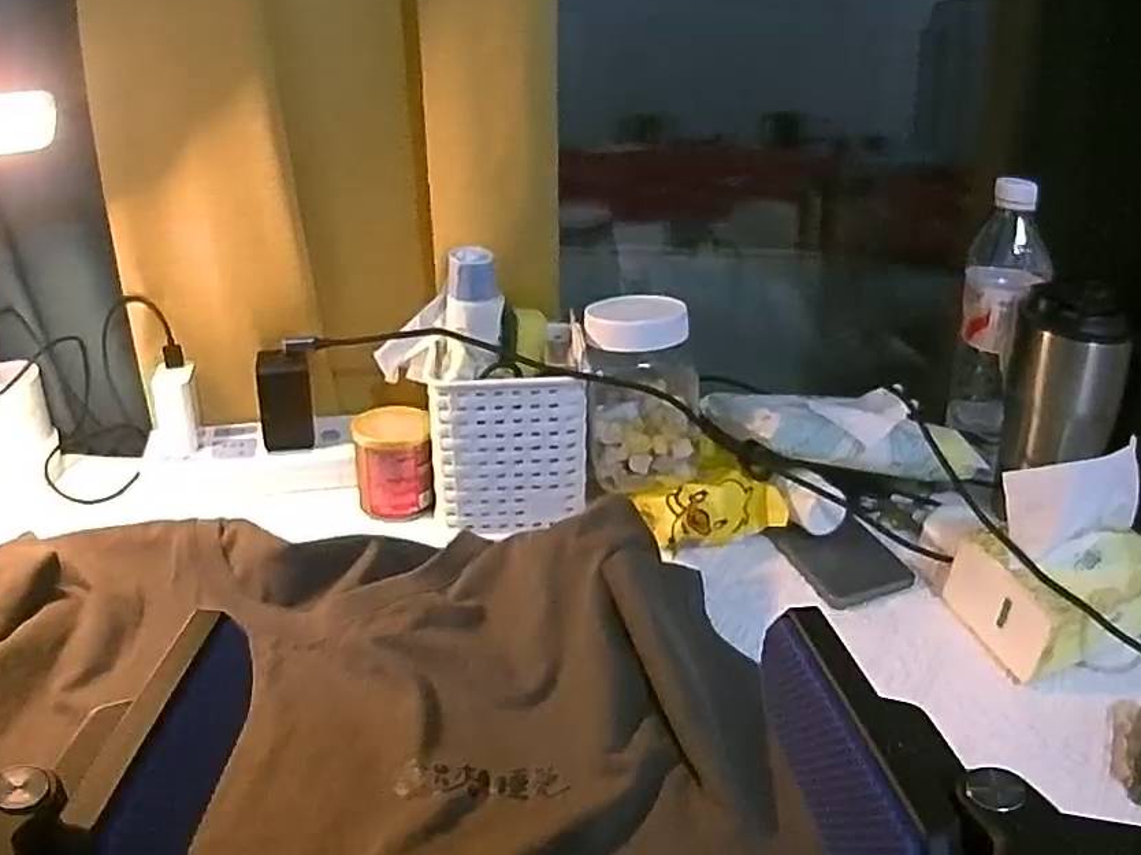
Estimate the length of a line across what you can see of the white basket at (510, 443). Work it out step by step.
Real size ≈ 9.3 cm
Edge pixels: (433, 457), (586, 451)
Size in the image = √((586 − 433)² + (457 − 451)²) = 153 px
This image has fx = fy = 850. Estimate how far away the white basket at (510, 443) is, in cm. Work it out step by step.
Distance = focal length × real size / size in the image = 850 × 9.3 / 153 = 51.7 cm
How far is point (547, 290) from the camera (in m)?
0.560
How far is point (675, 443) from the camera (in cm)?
51.6
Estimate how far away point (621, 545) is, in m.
0.441
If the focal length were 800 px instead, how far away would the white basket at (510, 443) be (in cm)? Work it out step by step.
Distance = focal length × real size / size in the image = 800 × 9.3 / 153 = 48.6 cm
